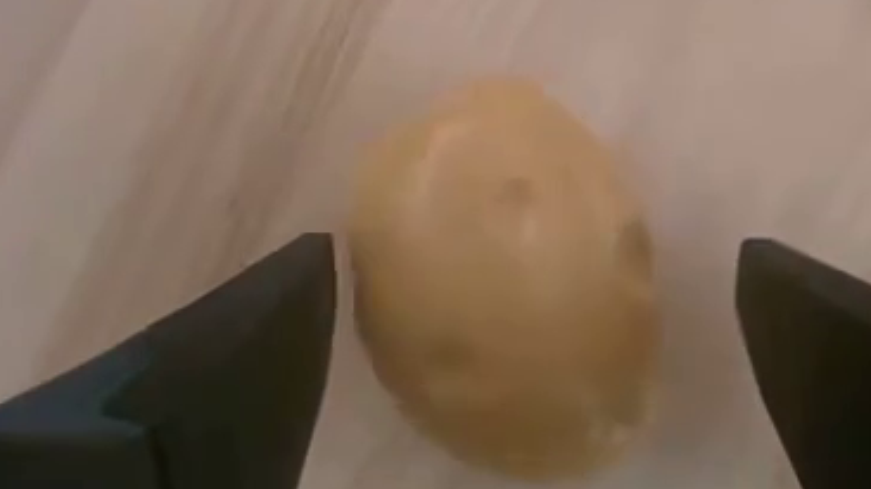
Q: How far must the fingertips go to be at the tan potato-shaped toy? (in centimetres)
A: 2
